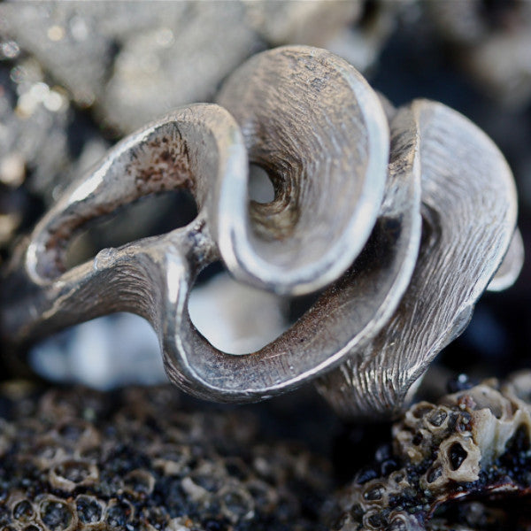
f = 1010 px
how long is the thing, the swirl of metal at <441, 262>
In inches, please.
Answer: 0.6 inches
